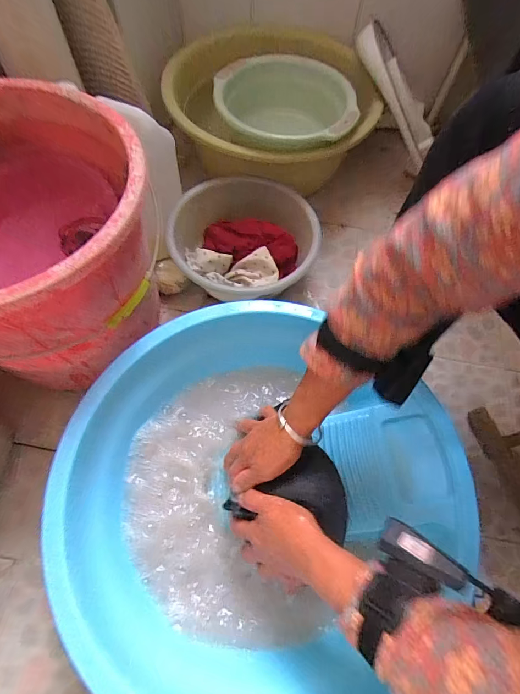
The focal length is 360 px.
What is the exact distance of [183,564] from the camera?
46.7 cm

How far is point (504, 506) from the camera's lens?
0.573 metres

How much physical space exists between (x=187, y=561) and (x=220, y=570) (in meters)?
0.046

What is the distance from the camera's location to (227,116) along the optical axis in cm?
63.8

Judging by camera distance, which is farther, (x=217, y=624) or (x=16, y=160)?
(x=16, y=160)

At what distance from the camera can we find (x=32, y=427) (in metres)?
0.589

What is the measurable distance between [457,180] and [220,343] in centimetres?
37.5

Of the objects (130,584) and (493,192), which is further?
(130,584)

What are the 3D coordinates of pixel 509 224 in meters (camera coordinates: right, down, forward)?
(0.145, -0.071, 0.206)

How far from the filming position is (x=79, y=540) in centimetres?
43.0

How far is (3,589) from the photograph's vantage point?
502mm

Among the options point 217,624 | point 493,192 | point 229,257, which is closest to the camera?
point 493,192

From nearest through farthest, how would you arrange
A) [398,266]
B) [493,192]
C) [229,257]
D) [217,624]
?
[493,192] → [398,266] → [217,624] → [229,257]

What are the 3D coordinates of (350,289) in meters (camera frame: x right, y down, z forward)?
(0.084, -0.053, 0.327)

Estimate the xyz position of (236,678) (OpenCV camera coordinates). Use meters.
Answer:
(-0.025, 0.351, 0.375)

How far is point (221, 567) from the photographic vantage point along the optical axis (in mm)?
472

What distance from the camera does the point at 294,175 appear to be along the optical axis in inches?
28.08

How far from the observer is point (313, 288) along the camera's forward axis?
0.740 m

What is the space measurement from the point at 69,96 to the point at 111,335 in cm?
31.4

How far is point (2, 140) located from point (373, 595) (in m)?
0.716

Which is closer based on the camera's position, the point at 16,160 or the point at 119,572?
the point at 119,572

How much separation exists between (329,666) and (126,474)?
13.07 inches

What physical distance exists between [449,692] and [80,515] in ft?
1.345
